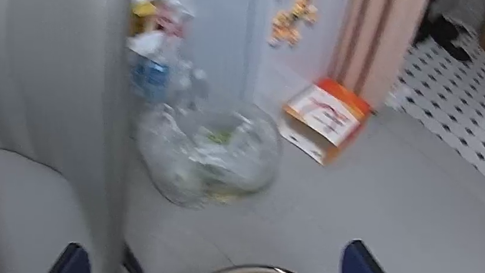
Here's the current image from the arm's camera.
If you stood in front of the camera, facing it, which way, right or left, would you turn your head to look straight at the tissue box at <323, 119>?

left

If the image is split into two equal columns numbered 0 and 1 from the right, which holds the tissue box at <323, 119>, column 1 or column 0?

column 0

